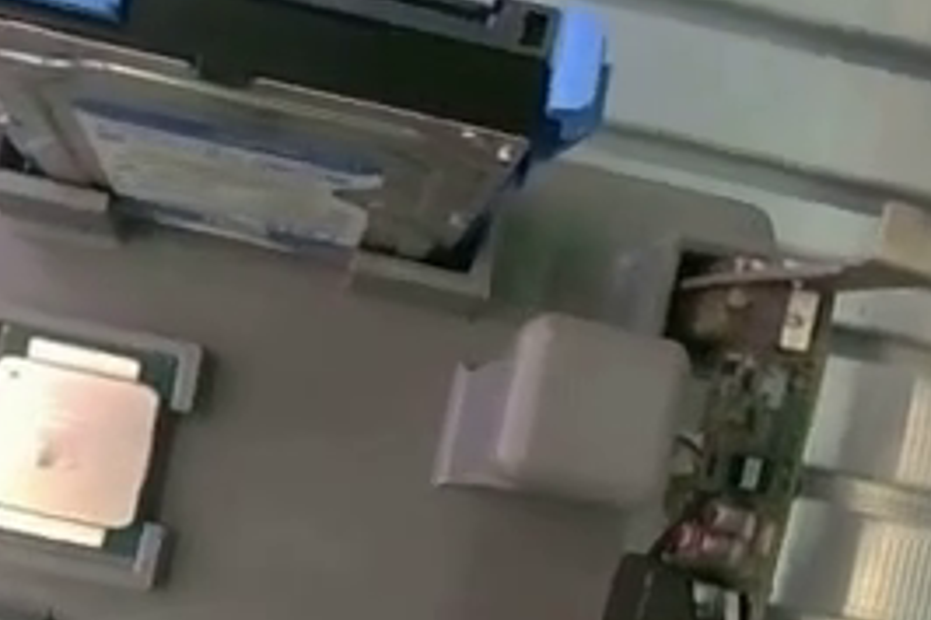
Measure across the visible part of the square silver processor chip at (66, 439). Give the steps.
Real span ≈ 4.3 cm
Endpoints: (46, 538), (81, 373)
Apparent span = √((81 − 46)² + (538 − 373)²) = 169 px
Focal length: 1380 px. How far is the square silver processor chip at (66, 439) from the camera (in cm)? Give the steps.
Distance = focal length × real span / apparent span = 1380 × 4.3 / 169 = 35.1 cm
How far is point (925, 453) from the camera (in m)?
0.381
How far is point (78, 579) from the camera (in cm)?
36.5
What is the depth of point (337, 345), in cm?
36.7
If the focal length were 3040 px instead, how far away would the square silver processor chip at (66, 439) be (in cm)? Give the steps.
Distance = focal length × real span / apparent span = 3040 × 4.3 / 169 = 77.3 cm
